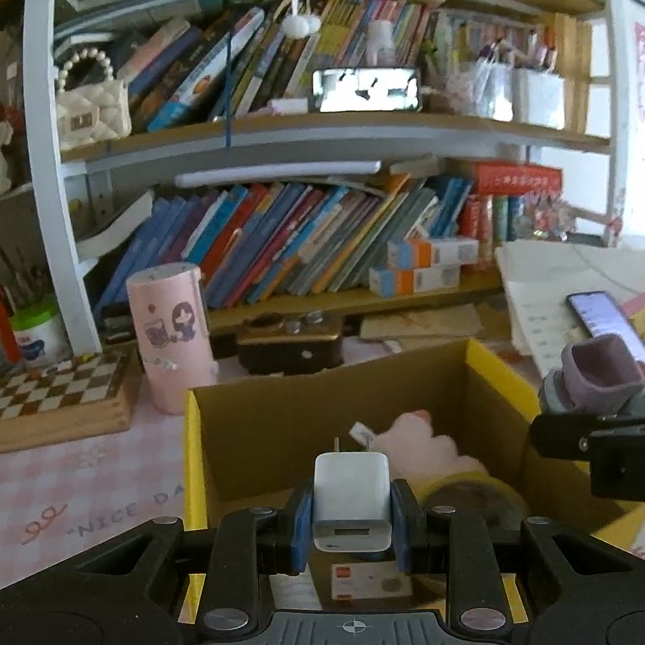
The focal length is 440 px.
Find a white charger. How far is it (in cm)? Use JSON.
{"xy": [353, 482], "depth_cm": 13.9}
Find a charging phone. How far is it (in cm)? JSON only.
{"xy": [597, 309], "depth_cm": 53.9}
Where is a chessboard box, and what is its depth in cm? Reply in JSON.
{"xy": [13, 413], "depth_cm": 41.3}
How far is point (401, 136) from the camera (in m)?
0.649
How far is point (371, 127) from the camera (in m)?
0.553
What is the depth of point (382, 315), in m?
0.691
